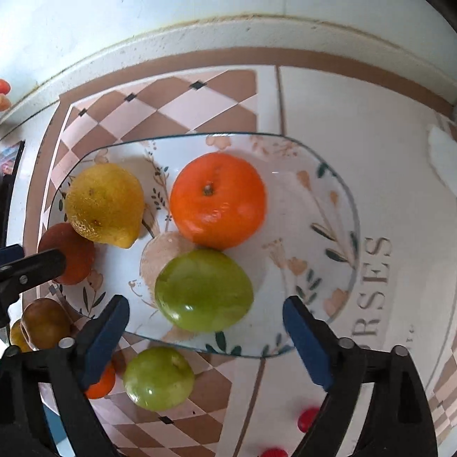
If someone pokes the left side of the yellow fruit at (x=105, y=197) from the camera's perspective, does it slide farther or closer with respect to the green fruit at (x=203, y=291)?
closer
Exchanging the orange at (x=217, y=200) with the yellow fruit at (x=105, y=197), does the yellow fruit at (x=105, y=197) travel toward the image's right or left side?
right
